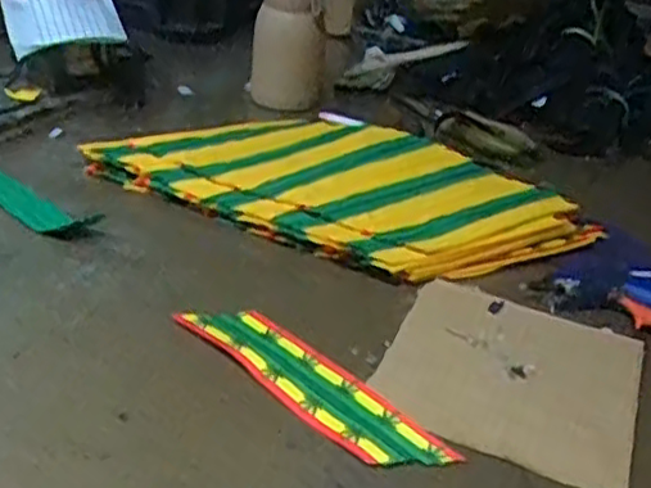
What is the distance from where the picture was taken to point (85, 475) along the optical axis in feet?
1.34

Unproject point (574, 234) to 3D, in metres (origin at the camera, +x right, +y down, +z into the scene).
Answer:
(0.208, -0.008, 0.668)

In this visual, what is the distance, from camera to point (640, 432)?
1.604 feet

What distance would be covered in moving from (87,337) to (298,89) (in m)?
0.44

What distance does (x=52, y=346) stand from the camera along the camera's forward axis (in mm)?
488

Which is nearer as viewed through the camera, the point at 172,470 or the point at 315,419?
the point at 172,470

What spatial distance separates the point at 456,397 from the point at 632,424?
0.11 metres

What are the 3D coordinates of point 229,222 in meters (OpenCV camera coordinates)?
(-0.077, -0.017, 0.635)

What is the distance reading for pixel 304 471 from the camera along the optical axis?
0.43 meters

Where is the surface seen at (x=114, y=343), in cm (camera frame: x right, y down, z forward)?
(-13.2, 6.2, 49.7)

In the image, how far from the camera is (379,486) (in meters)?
0.42

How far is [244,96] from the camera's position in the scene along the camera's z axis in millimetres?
904

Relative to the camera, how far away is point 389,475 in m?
0.43

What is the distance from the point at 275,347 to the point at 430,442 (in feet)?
0.38

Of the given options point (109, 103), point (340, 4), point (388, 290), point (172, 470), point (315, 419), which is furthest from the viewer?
point (340, 4)

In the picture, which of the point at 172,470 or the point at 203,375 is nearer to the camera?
the point at 172,470

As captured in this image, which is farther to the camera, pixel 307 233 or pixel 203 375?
pixel 307 233

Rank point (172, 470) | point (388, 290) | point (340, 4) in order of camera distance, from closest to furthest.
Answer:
point (172, 470)
point (388, 290)
point (340, 4)

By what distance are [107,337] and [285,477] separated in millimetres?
155

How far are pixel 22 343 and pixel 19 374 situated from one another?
0.03 meters

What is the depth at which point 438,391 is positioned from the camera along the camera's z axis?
49.3 cm

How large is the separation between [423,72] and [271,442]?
621mm

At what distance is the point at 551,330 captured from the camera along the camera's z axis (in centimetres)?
56.7
